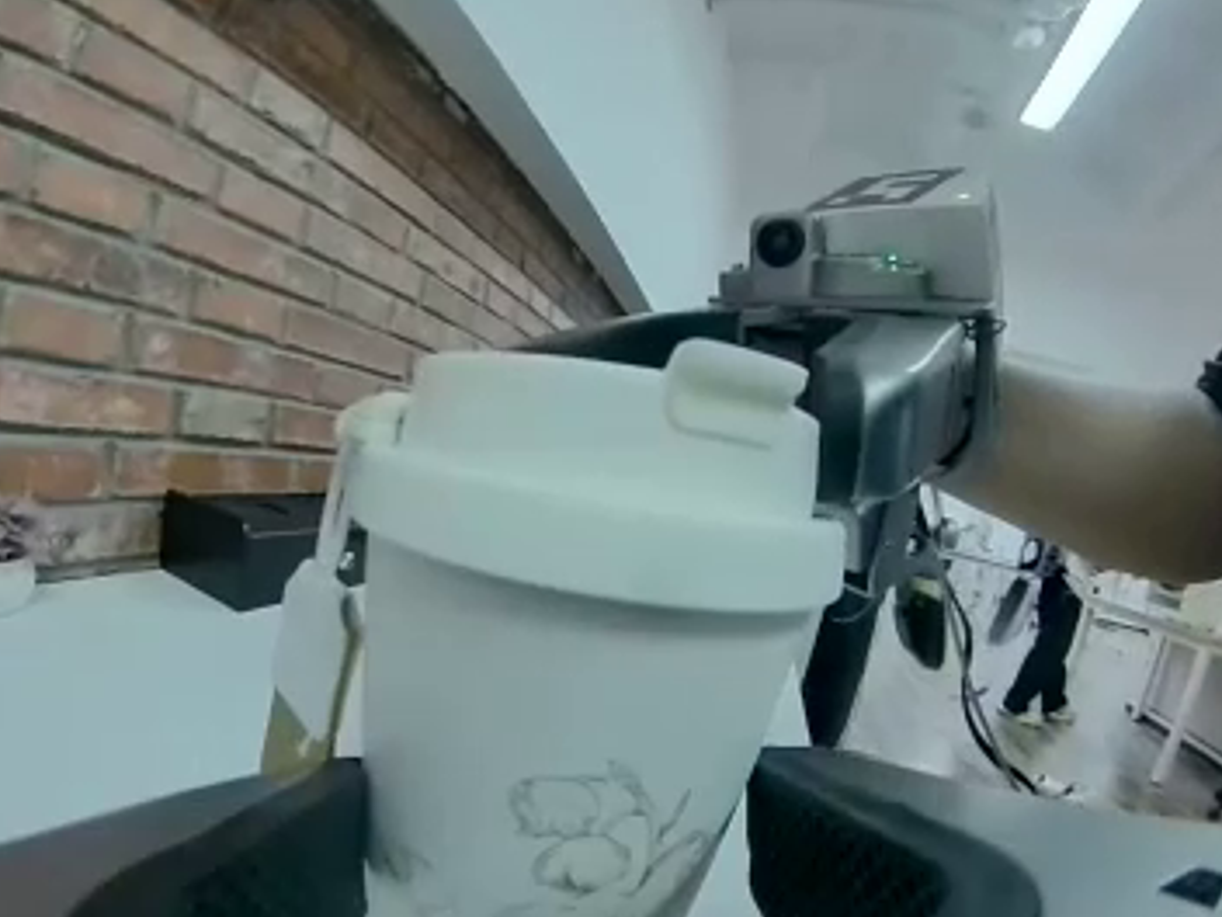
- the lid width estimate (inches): 1.0
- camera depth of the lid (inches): 2.1
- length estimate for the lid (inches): 2.3
